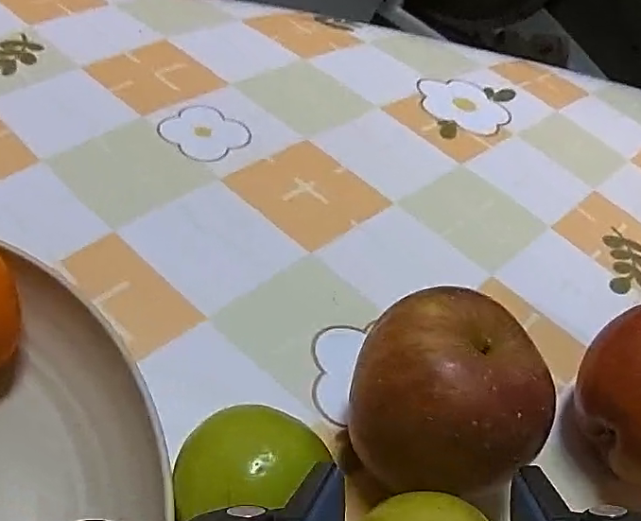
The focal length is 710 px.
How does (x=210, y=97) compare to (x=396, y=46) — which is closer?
(x=210, y=97)

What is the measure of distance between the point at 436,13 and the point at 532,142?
3.724 ft

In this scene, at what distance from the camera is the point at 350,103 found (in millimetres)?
371

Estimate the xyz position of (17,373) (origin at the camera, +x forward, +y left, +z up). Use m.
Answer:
(0.213, 0.099, -0.034)

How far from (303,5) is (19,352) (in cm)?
105.9

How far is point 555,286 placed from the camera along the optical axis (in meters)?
0.31

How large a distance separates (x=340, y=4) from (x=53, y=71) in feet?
3.27

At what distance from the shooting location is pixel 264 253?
0.28m

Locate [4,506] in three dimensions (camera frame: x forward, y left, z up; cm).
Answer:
(18.3, 9.5, -6.9)

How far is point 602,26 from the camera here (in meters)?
1.21

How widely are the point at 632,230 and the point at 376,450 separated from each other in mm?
227

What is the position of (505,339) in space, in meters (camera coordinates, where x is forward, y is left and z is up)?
(0.204, -0.055, -0.023)

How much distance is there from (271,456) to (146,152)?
0.18 metres

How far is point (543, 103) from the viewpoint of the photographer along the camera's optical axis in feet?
1.39

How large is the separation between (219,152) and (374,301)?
0.337 ft

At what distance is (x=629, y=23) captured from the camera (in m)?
1.14

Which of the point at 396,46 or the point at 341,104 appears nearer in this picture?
the point at 341,104

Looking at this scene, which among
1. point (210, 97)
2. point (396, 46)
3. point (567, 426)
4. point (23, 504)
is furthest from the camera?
point (396, 46)

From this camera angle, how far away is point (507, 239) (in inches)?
12.62

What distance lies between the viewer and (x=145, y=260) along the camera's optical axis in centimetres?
26.6

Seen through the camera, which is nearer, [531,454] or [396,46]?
[531,454]

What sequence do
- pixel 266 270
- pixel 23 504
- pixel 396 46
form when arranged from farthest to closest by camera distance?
pixel 396 46 > pixel 266 270 > pixel 23 504

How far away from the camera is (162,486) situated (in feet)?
0.58
